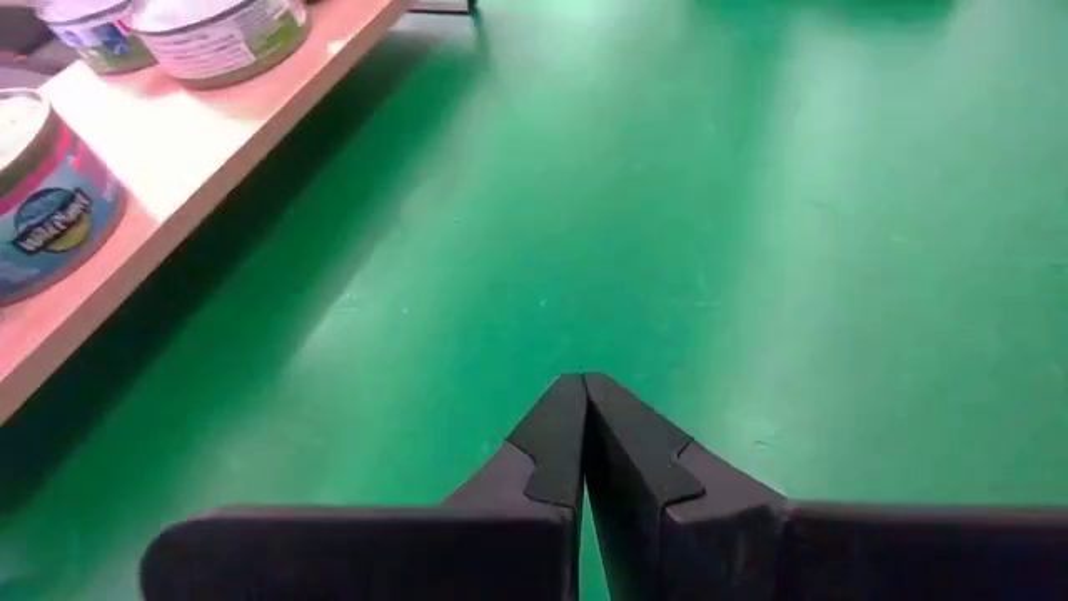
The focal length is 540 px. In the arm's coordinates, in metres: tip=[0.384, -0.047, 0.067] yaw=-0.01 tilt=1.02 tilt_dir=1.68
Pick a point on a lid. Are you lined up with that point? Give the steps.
Lid: pixel (27, 117)
Where the gripper would land if lowered vertically: (615, 509)
Offset right in the picture ~ -0.206 m
Offset up in the picture ~ 0.130 m
Picture right, in the arm's axes = (cos(yaw), sin(yaw)) = (cos(-0.01), sin(-0.01)) = (1.000, -0.010)
Picture up, in the arm's axes = (-sin(yaw), cos(yaw)) = (0.010, 1.000)
Move = offset right * picture right + offset up * picture up = -0.206 * (1.000, -0.010) + 0.130 * (0.010, 1.000) = (-0.205, 0.132) m
Target = tip + move = (0.384, -0.047) + (-0.205, 0.132) = (0.179, 0.085) m
Length of the move = sqrt((-0.205)**2 + 0.132**2) = 0.244 m
Lined up (within 0.02 m)? 0.244 >= 0.02, so no
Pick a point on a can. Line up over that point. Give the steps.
Can: pixel (217, 40)
Where the gripper would land if lowered vertically: (615, 509)
Offset right in the picture ~ -0.170 m
Offset up in the picture ~ 0.210 m
Picture right, in the arm's axes = (cos(yaw), sin(yaw)) = (cos(-0.01), sin(-0.01)) = (1.000, -0.010)
Picture up, in the arm's axes = (-sin(yaw), cos(yaw)) = (0.010, 1.000)
Move = offset right * picture right + offset up * picture up = -0.170 * (1.000, -0.010) + 0.210 * (0.010, 1.000) = (-0.168, 0.212) m
Target = tip + move = (0.384, -0.047) + (-0.168, 0.212) = (0.216, 0.165) m
Length of the move = sqrt((-0.168)**2 + 0.212**2) = 0.270 m
Lined up already (within 0.02 m)? 0.270 >= 0.02, so no
